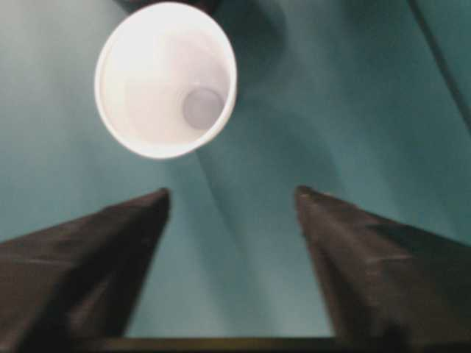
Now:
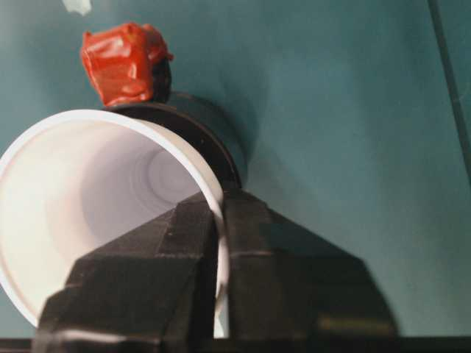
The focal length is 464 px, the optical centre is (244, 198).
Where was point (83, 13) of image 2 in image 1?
out of view
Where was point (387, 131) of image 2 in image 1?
out of view
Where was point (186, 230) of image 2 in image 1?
on the gripper
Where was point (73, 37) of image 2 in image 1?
out of view
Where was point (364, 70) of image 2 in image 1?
out of view
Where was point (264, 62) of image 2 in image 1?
out of view
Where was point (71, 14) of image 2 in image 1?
out of view
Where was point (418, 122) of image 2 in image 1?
out of view
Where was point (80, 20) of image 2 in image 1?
out of view
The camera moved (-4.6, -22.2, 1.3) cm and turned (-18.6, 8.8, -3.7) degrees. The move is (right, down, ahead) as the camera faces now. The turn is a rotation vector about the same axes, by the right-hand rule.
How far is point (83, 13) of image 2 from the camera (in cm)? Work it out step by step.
In image 1: out of view, so can't triangulate
Depth ≈ 21.4 cm
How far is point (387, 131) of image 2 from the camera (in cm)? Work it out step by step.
In image 1: out of view, so can't triangulate
Depth ≈ 22.4 cm
